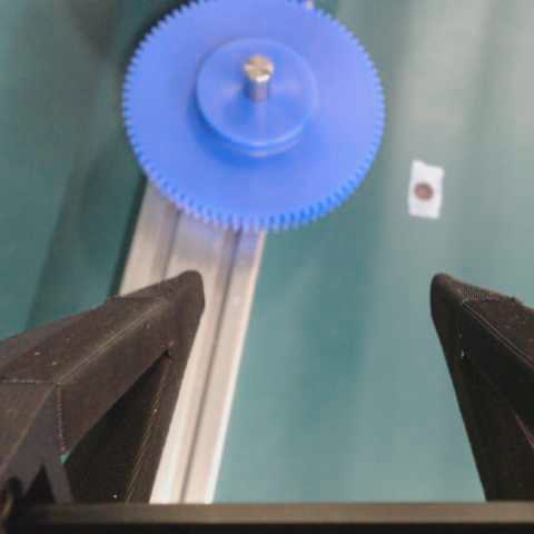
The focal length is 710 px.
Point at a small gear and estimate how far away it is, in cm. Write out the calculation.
Position in the image: (256, 110)
Opposite edges: (124, 115), (384, 115)
Size in the image = 384 - 124 = 260 px
Actual size ≈ 12.1 cm
Distance = focal length × actual size / size in the image = 710 × 12.1 / 260 = 33.0 cm
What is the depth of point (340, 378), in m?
0.348
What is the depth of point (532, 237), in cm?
38.4
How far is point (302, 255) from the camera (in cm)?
36.6
